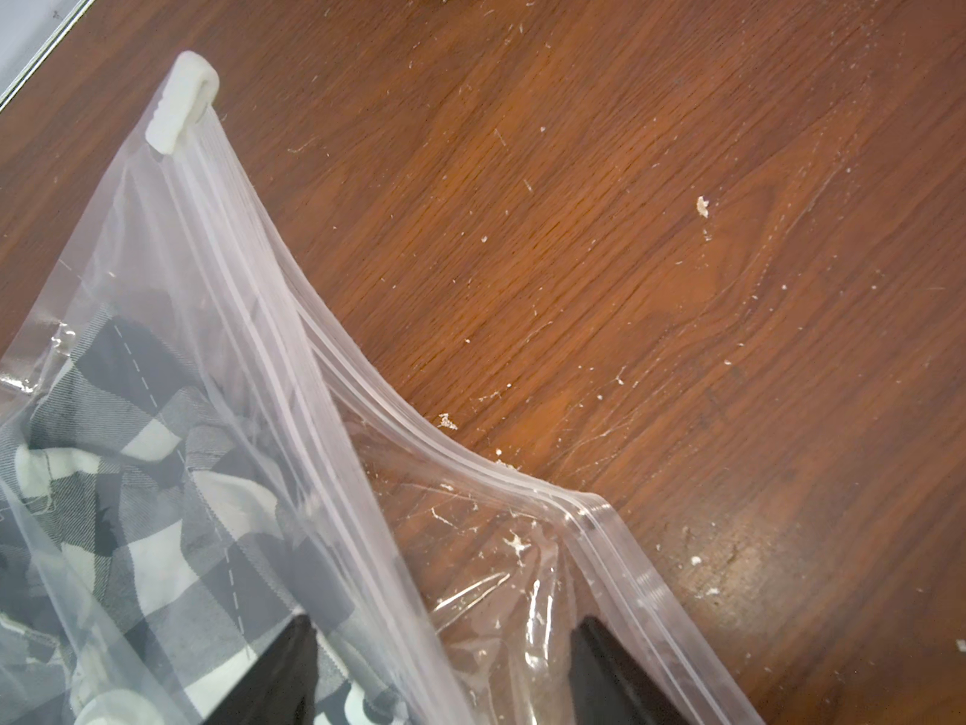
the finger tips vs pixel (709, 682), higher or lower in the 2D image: Higher
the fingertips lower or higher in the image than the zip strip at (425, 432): Lower
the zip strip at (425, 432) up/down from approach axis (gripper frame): Down: 0.026 m
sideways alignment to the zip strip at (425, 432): Left: 0.007 m
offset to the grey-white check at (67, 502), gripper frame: Left: 0.198 m; down: 0.060 m; forward: 0.105 m
